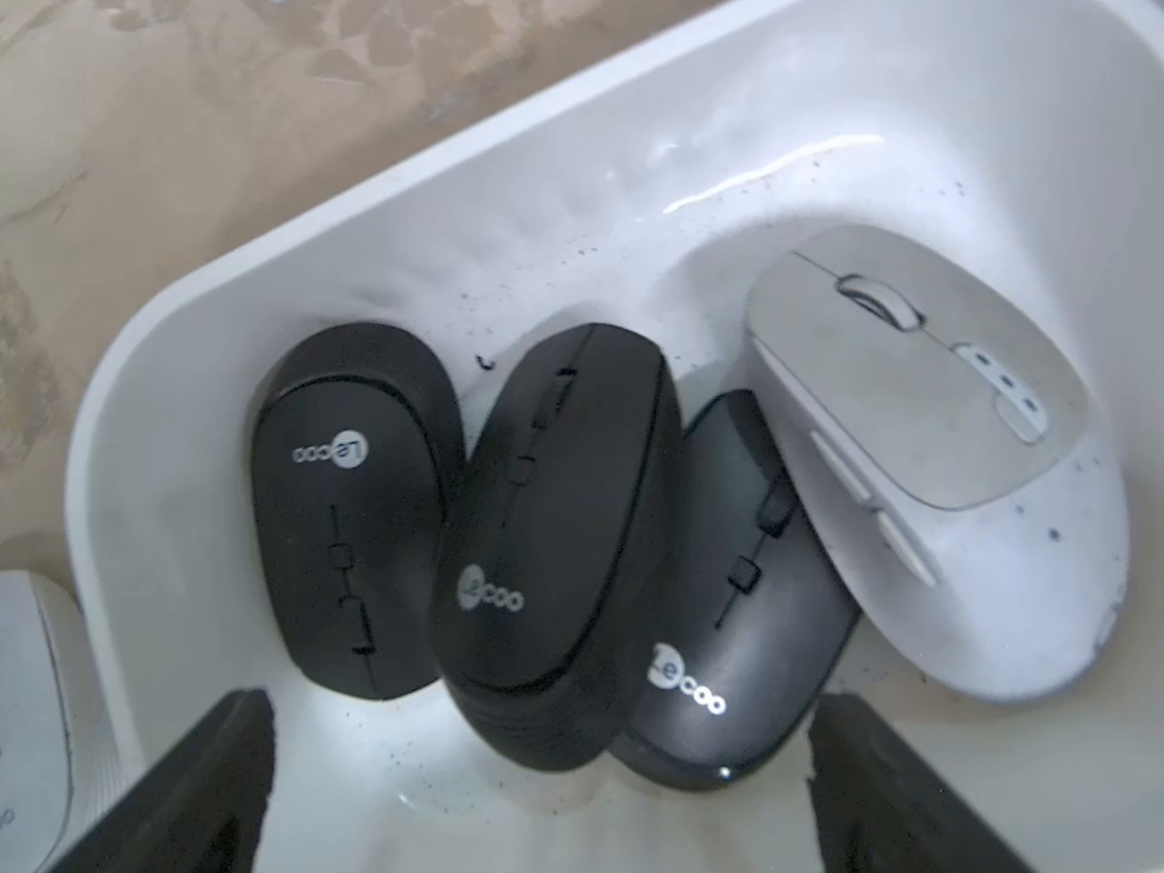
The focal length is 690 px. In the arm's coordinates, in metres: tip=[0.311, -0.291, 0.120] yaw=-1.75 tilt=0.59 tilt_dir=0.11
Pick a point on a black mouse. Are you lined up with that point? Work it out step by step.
Black mouse: pixel (562, 514)
Going straight down, the gripper lands at: (594, 619)
Gap right in the picture ≈ -0.008 m
Gap up in the picture ≈ 0.019 m
Picture right, in the arm's axes = (cos(yaw), sin(yaw)) = (cos(-1.75), sin(-1.75)) = (-0.178, -0.984)
Picture up, in the arm's axes = (-sin(yaw), cos(yaw)) = (0.984, -0.178)
Move = gap right × picture right + gap up × picture up = -0.008 × (-0.178, -0.984) + 0.019 × (0.984, -0.178) = (0.020, 0.004) m
Target = tip + move = (0.311, -0.291) + (0.020, 0.004) = (0.331, -0.287) m
Length of the move = √(0.020² + 0.004²) = 0.02040 m
Lined up (within 0.02 m)? 0.02040 ≥ 0.02, so no
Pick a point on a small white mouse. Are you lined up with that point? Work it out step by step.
Small white mouse: pixel (946, 449)
Going straight down, the gripper lands at: (594, 619)
Gap right in the picture ≈ 0.070 m
Gap up in the picture ≈ 0.033 m
Picture right, in the arm's axes = (cos(yaw), sin(yaw)) = (cos(-1.75), sin(-1.75)) = (-0.178, -0.984)
Picture up, in the arm's axes = (-sin(yaw), cos(yaw)) = (0.984, -0.178)
Move = gap right × picture right + gap up × picture up = 0.070 × (-0.178, -0.984) + 0.033 × (0.984, -0.178) = (0.020, -0.075) m
Target = tip + move = (0.311, -0.291) + (0.020, -0.075) = (0.331, -0.366) m
Length of the move = √(0.020² + (-0.075)²) = 0.078 m
Lined up (within 0.02 m)? 0.078 ≥ 0.02, so no
